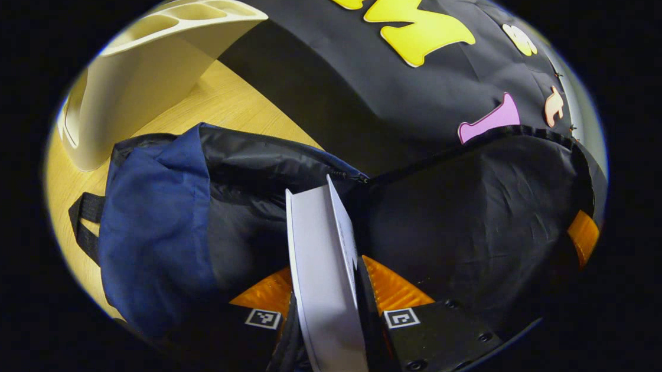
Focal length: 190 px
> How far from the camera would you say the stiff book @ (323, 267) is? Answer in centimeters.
The camera is 10.0 cm from the stiff book @ (323, 267).
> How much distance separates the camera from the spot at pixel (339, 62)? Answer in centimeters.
It's about 32.5 cm away.
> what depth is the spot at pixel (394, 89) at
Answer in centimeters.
37.0 cm or so.
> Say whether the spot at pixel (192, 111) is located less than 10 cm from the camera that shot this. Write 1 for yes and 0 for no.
0
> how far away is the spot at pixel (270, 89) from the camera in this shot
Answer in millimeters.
Looks like 379 mm.
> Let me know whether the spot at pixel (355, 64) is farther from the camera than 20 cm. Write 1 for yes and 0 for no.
1
